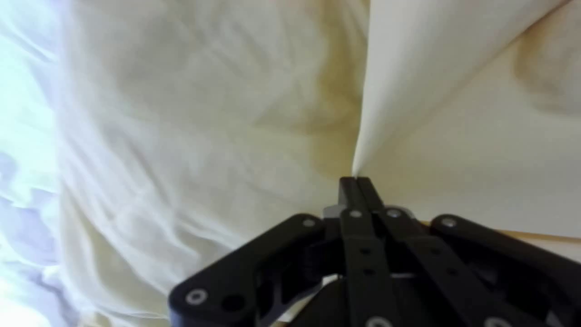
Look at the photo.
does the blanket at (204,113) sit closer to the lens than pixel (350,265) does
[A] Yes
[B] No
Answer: B
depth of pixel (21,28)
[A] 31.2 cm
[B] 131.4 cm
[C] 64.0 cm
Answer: A
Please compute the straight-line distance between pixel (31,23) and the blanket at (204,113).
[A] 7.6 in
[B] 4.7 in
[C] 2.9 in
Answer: A
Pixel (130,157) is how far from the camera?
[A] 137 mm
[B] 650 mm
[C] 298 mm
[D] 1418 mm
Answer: C
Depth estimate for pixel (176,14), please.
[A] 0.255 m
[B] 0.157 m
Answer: A
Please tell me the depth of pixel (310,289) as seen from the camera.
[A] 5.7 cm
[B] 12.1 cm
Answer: B
